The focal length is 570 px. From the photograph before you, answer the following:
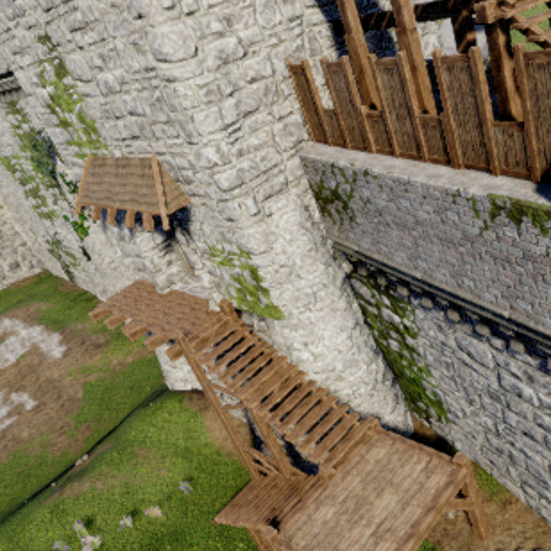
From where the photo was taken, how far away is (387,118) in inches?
468

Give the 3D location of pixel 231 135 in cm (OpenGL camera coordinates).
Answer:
(-94, 338, -1415)

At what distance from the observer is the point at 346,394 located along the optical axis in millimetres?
16555

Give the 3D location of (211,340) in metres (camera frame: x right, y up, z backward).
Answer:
(-1.71, -1.91, -17.36)

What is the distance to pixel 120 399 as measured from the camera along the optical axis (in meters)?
28.4

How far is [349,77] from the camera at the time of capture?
12.4 m

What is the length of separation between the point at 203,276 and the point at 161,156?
3.84 m

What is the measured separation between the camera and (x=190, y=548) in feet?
62.2

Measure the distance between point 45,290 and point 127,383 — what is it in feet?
52.2

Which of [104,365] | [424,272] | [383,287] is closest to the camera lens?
[424,272]

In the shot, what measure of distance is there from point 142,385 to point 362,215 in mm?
18178

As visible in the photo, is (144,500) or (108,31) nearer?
(108,31)

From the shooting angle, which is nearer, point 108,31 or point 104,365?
point 108,31

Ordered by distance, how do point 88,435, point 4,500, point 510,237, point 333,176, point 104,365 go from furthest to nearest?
point 104,365 → point 88,435 → point 4,500 → point 333,176 → point 510,237

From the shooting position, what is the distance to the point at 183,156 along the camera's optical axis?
15.1 meters

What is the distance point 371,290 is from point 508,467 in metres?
6.26

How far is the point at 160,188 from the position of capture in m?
15.9

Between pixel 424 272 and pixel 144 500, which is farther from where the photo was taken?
pixel 144 500

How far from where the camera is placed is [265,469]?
18.5 metres

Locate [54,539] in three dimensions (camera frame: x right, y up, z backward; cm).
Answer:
(-706, -872, -2051)

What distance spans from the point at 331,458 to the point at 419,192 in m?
7.60

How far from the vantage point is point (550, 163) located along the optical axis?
330 inches

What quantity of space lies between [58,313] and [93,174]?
20933 mm
